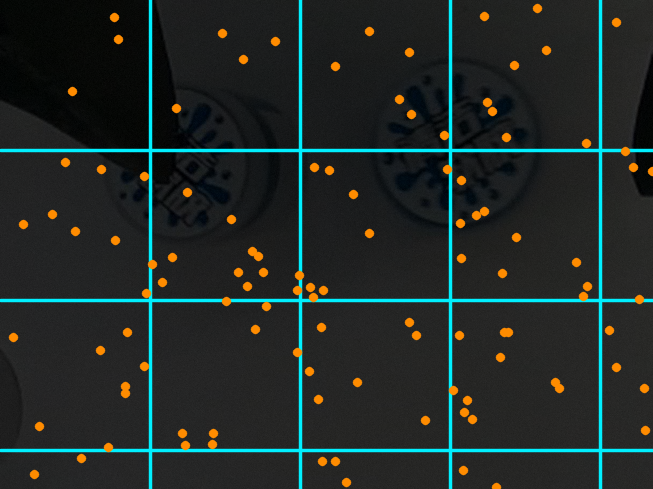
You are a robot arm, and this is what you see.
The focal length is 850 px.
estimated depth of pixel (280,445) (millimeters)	410
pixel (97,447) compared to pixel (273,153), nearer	pixel (273,153)
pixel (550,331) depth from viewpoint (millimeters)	369
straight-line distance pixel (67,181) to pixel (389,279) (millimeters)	169
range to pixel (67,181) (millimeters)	427
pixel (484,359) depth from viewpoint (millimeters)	379
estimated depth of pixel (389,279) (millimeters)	387
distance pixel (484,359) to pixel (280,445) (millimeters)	109
